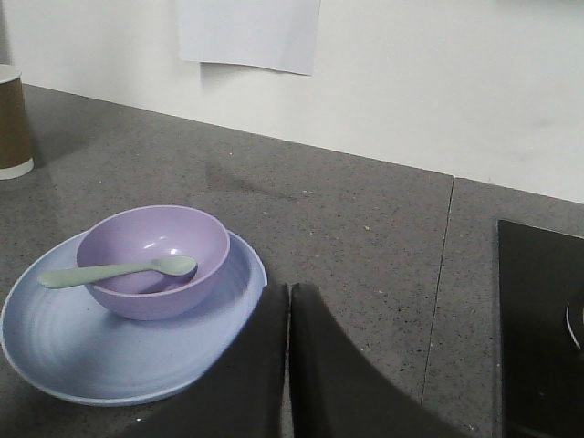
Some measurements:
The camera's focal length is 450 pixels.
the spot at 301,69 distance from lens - 0.674 meters.
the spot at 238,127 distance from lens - 0.764 meters.
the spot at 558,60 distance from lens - 0.555 meters.
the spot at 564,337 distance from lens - 0.410 meters.
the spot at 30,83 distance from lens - 0.886 meters.
